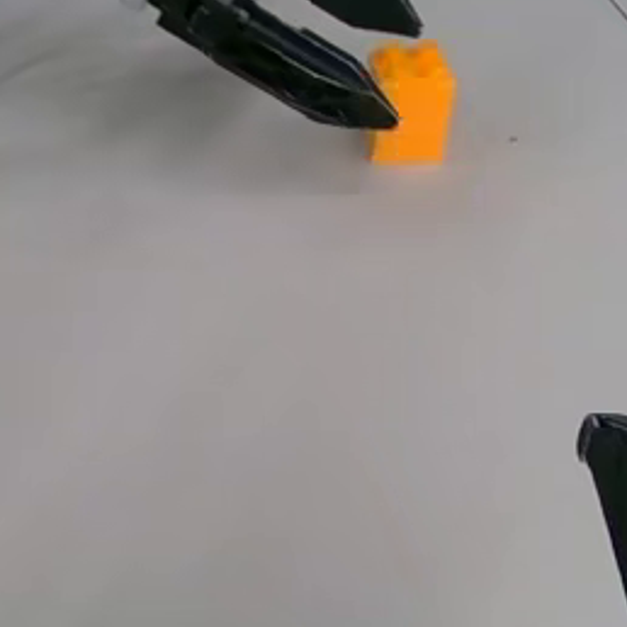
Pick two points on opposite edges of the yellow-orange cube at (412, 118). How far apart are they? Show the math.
True size ~ 4.6 cm
Edges: (411, 44), (414, 161)
Apparent size = sqrt((414 - 411)**2 + (161 - 44)**2) = 117 px
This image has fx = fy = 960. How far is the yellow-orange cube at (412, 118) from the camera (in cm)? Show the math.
Depth = focal length * true size / apparent size = 960 * 4.6 / 117 = 37.7 cm
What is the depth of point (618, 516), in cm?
9.5
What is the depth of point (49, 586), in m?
0.267
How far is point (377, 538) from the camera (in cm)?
27.2
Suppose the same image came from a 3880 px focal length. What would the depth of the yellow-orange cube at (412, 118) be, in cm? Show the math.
Depth = focal length * true size / apparent size = 3880 * 4.6 / 117 = 152.5 cm
